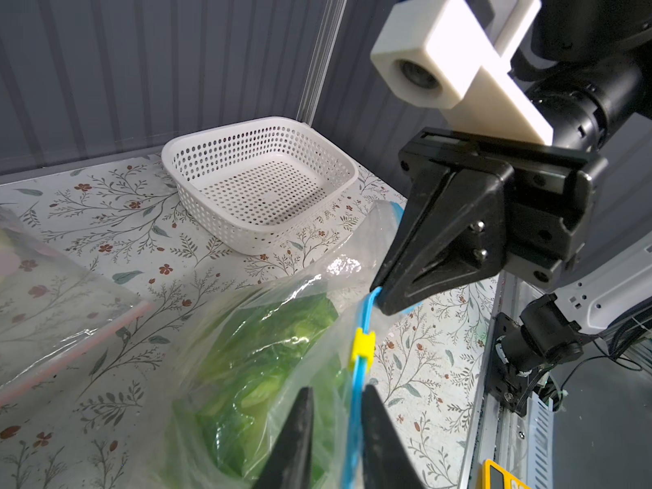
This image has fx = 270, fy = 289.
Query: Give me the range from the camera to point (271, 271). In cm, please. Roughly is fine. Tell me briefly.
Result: By my estimate, point (271, 271) is 46 cm from the camera.
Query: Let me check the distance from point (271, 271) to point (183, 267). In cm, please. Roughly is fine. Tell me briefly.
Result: The Euclidean distance from point (271, 271) to point (183, 267) measures 13 cm.
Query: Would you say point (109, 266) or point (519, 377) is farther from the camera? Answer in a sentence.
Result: From the camera's viewpoint, the farther of point (109, 266) and point (519, 377) is point (519, 377).
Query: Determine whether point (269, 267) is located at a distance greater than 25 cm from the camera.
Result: Yep.
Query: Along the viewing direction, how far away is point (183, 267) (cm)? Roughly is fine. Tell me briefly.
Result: Point (183, 267) sits 41 cm from the camera.
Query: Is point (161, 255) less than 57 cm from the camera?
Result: Yep.
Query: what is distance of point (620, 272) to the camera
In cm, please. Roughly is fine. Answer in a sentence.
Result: In this image, the depth of point (620, 272) is roughly 35 cm.
